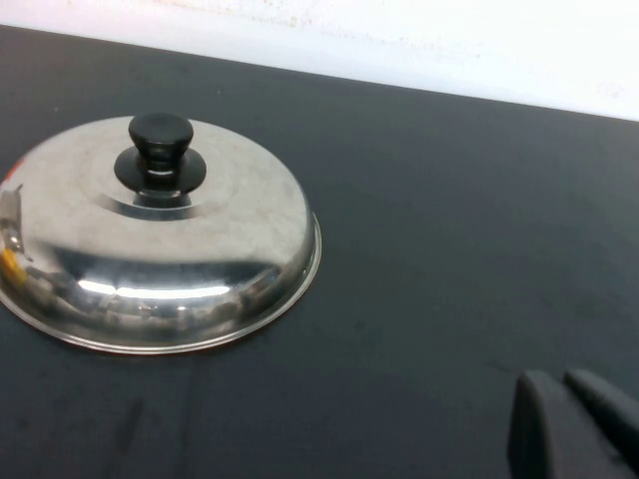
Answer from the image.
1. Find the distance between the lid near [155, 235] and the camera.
35 cm
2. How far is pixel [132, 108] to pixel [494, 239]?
32 cm
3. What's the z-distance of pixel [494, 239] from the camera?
48 cm
